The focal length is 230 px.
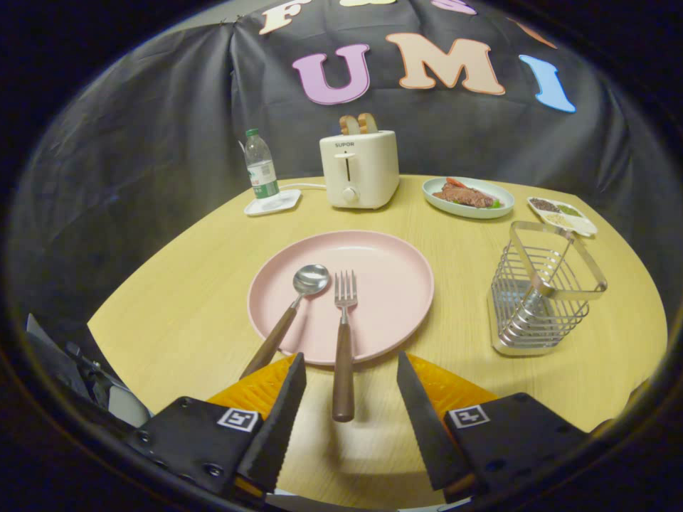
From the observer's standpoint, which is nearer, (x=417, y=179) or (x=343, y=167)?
(x=343, y=167)

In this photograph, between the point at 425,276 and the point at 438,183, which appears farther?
the point at 438,183

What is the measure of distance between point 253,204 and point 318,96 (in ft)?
1.72

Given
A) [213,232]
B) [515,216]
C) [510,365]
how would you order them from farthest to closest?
1. [213,232]
2. [515,216]
3. [510,365]

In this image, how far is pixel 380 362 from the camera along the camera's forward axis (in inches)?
7.19

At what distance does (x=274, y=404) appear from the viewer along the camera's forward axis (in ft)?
0.26

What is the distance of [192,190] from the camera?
2.573ft

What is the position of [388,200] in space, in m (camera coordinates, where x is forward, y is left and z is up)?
(0.443, -0.091, 0.127)

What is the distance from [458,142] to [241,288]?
0.76 meters

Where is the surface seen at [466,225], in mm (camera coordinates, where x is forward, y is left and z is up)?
(359, -214, 62)

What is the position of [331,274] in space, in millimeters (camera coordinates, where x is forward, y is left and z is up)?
(290, 13, -27)

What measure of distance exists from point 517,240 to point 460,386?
0.443 feet

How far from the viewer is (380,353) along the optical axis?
0.17 meters

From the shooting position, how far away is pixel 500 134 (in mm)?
513

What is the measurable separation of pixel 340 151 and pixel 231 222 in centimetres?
32.2

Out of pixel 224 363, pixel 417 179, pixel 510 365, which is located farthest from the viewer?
pixel 417 179

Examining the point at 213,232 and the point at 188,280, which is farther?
the point at 213,232

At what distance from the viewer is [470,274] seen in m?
0.26

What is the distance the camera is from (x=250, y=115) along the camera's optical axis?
0.71 meters

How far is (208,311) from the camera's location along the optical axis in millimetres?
267

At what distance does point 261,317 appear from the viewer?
228 mm

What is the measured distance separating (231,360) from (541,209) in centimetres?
61.5

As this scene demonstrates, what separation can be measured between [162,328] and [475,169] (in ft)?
2.99
